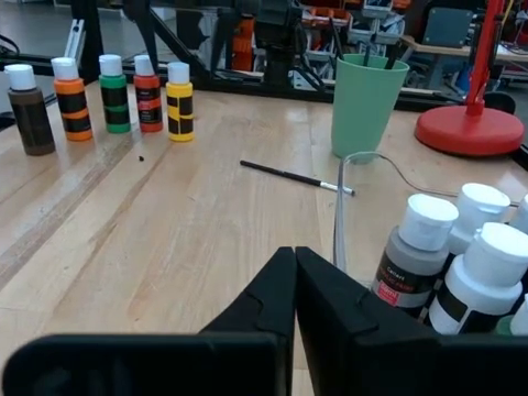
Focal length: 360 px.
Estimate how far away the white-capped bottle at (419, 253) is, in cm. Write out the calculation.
Real size: about 3.1 cm
Edge pixels: (389, 239), (442, 264)
Apparent size = sqrt((442 - 389)^2 + (264 - 239)^2) = 59 px
Depth = focal length * real size / apparent size = 360 * 3.1 / 59 = 18.9 cm
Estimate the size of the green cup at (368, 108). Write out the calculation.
Real size: about 12.1 cm
Edge pixels: (365, 150), (373, 57)
Apparent size = sqrt((373 - 365)^2 + (150 - 57)^2) = 93 px
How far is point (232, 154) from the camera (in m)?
0.473
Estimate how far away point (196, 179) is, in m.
0.411
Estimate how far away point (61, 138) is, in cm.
47.5
